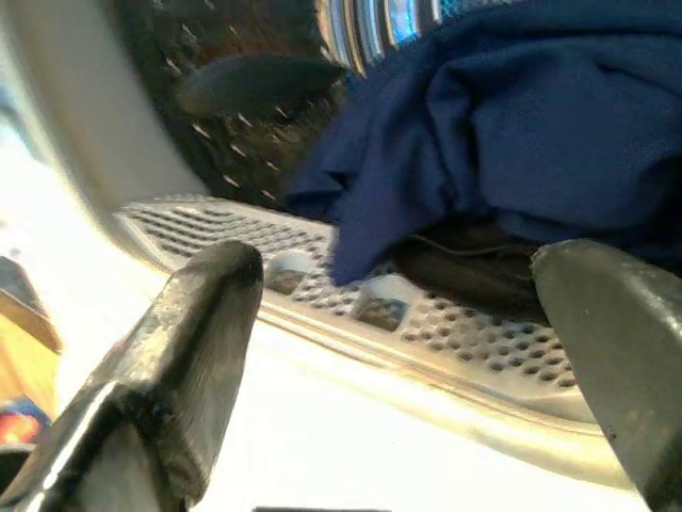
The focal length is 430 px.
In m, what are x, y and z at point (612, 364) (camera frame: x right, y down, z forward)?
(0.049, 0.020, 0.077)

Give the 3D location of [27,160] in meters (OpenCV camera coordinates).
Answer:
(-0.178, -0.051, 0.243)

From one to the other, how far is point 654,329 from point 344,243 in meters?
0.140

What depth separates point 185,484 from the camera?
0.064 m

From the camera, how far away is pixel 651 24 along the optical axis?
0.129 metres

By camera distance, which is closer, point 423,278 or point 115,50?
point 423,278

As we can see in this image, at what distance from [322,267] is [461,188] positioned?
7.8 centimetres

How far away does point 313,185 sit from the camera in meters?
0.234

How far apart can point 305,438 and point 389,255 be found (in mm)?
90

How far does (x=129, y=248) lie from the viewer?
24.9cm

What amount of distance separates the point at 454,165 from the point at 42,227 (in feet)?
0.847

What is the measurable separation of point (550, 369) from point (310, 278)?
0.366ft

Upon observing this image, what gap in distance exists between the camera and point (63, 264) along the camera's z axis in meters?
0.274

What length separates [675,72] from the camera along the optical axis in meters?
0.123

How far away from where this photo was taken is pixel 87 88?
27.2cm

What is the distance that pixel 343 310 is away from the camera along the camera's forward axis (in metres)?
0.191

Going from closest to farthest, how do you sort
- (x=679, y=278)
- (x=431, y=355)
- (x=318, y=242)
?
1. (x=679, y=278)
2. (x=431, y=355)
3. (x=318, y=242)

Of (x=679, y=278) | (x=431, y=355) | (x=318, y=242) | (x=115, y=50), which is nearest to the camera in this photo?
(x=679, y=278)

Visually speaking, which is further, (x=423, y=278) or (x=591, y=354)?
(x=423, y=278)

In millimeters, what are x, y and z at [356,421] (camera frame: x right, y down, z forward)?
(6, 70, 175)

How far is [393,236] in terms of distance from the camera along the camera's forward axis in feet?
0.603

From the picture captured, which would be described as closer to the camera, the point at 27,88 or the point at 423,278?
the point at 423,278
